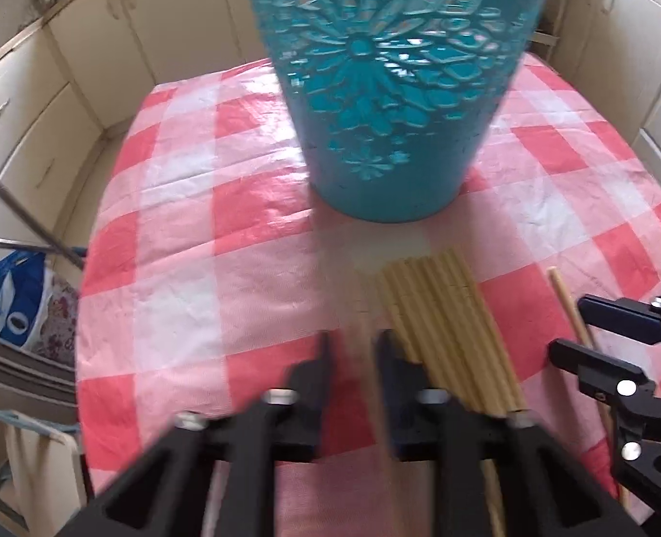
Between the spot at pixel (509,171) and the spot at pixel (232,353), the greater distance from the camera belongs to the spot at pixel (509,171).
In camera coordinates, the spot at pixel (414,80) has a depth of 7.7 centimeters.
The camera is separated from the spot at pixel (178,300) by 14.7 centimeters.
